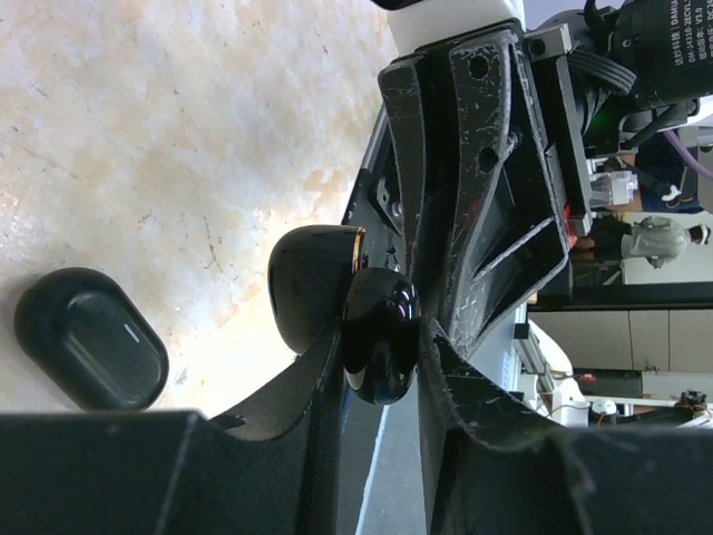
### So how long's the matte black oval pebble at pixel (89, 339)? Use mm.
About 64 mm.

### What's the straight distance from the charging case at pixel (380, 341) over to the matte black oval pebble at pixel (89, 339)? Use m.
About 0.117 m.

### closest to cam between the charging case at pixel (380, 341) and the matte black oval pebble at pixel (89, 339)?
The charging case.

